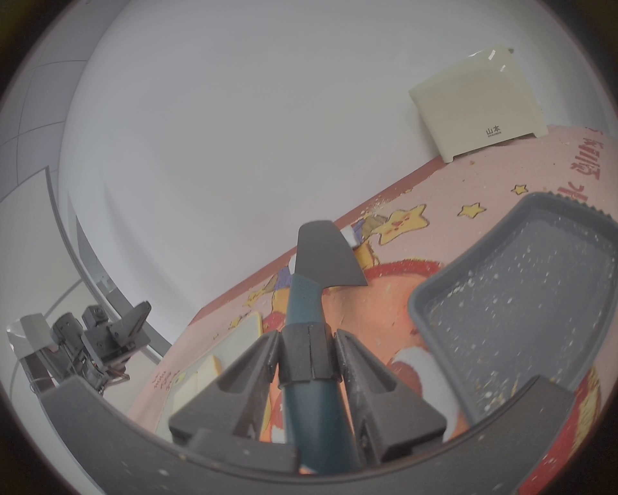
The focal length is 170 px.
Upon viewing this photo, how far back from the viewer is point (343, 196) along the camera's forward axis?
0.39 meters

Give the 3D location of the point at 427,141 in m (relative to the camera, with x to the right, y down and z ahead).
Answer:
(0.280, -0.252, 0.301)

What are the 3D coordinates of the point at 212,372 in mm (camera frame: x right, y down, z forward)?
(-124, 159, 165)

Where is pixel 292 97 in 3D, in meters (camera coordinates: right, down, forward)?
(-0.039, -0.345, 0.302)

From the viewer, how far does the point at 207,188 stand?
1.384ft

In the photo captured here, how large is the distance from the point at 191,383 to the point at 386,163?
1.870 ft

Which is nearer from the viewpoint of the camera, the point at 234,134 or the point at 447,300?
the point at 447,300

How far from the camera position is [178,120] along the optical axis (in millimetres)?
336

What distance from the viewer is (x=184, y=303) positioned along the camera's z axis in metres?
0.69

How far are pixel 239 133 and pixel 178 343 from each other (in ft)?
2.26

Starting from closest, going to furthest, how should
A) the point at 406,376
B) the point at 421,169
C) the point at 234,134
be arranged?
the point at 406,376
the point at 421,169
the point at 234,134

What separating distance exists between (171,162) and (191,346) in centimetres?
54.0

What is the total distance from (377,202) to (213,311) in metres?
0.55

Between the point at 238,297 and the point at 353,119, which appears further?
the point at 238,297

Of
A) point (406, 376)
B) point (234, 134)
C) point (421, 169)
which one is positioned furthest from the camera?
point (234, 134)

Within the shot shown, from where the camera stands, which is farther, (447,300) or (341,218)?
(341,218)

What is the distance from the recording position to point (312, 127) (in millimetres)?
330

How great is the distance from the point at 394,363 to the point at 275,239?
1.376 ft

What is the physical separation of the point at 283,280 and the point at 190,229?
1.357 feet

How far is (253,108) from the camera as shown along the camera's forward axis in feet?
1.05

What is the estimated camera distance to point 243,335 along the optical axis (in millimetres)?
224

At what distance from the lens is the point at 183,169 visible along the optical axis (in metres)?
0.40

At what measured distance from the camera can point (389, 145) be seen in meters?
0.32
